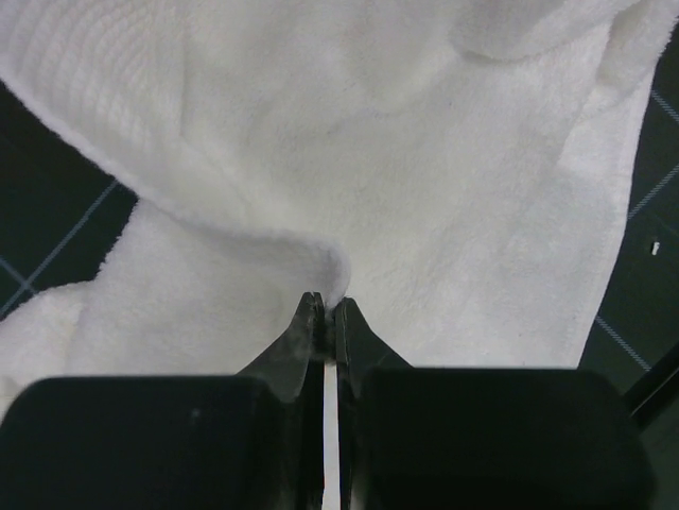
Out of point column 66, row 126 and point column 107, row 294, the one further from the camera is point column 107, row 294.
